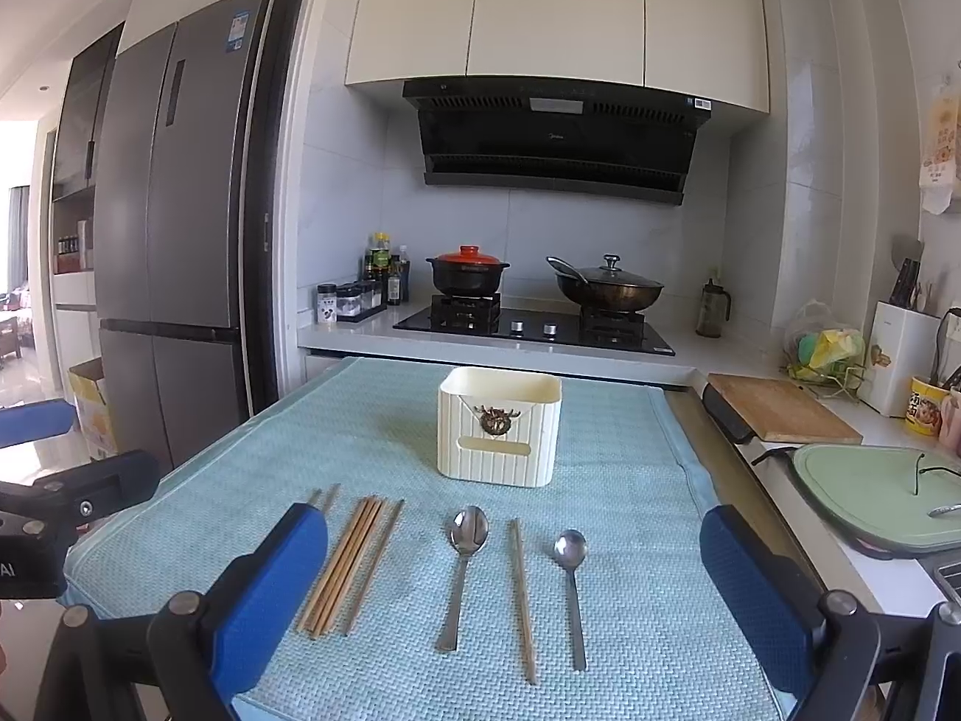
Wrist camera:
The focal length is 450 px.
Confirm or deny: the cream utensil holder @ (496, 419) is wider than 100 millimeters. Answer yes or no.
Yes

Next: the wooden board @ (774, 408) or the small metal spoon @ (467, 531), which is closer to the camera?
small metal spoon

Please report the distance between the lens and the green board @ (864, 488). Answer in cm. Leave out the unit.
44.8

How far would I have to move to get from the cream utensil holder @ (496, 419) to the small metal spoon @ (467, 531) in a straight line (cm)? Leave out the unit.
15.4

